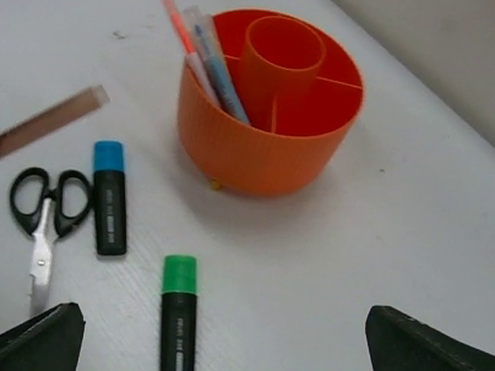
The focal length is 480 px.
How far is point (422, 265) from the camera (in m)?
0.435
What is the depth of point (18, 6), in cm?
50.0
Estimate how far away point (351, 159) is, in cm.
48.4
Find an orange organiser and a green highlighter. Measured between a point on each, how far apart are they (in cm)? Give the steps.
Orange organiser: at (297, 81), depth ≈ 35.9 cm
Green highlighter: at (180, 299), depth ≈ 35.4 cm
Difference in the image plane ≈ 18.3 cm
Depth difference = 35.9 - 35.4 = 0.5 cm
Total distance = sqrt(difference in the image plane^2 + depth difference^2) = sqrt(18.3^2 + 0.5^2) = 18.3 cm
